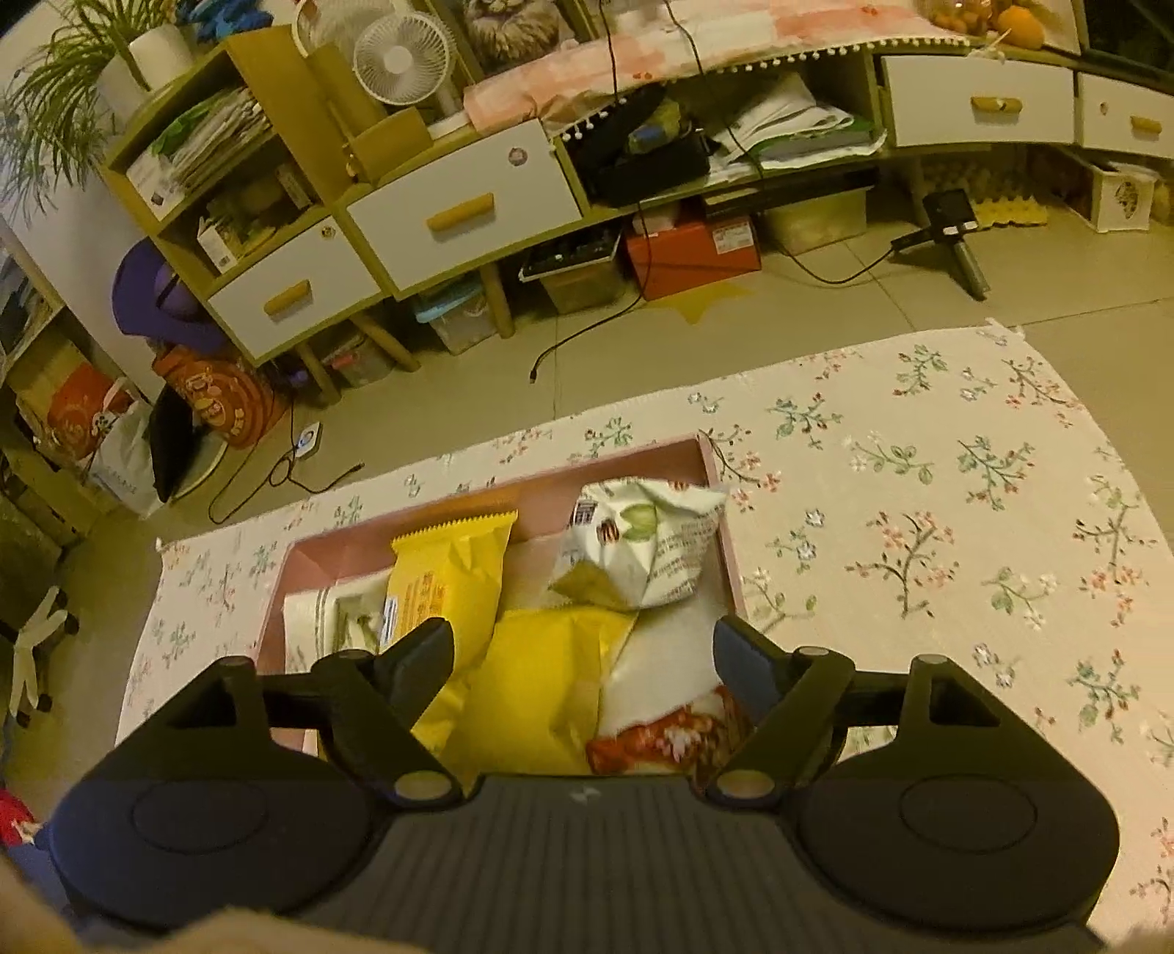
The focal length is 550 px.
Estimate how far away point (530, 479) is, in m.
0.260
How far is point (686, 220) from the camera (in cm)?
84.5
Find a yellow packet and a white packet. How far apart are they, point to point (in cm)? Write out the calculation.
Yellow packet: pixel (532, 707), depth: about 17.6 cm
White packet: pixel (637, 538), depth: about 20.2 cm
Difference in the image plane: about 6.7 cm
Depth difference = 20.2 - 17.6 = 2.6 cm
Distance = sqrt(difference in the image plane^2 + depth difference^2) = sqrt(6.7^2 + 2.6^2) = 7.2 cm
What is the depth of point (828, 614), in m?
0.213
